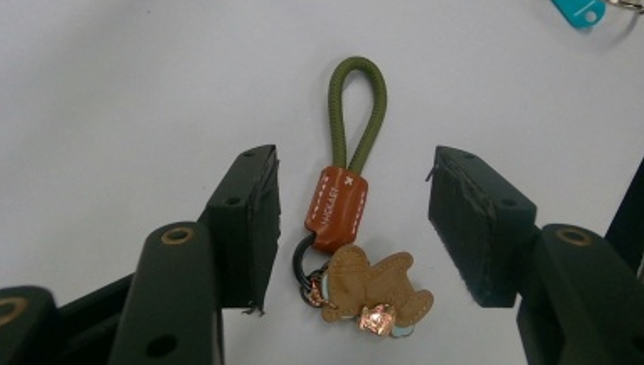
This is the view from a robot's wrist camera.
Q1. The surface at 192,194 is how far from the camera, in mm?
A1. 175 millimeters, roughly.

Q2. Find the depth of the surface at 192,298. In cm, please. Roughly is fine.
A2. Somewhere near 6 centimeters.

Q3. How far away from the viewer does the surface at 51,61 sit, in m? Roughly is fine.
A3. Close to 0.18 meters.

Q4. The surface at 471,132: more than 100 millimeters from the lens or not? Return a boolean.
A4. True

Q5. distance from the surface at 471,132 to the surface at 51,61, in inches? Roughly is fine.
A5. They're about 9 inches apart.

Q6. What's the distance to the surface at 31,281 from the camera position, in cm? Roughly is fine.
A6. The camera is 16 centimeters from the surface at 31,281.

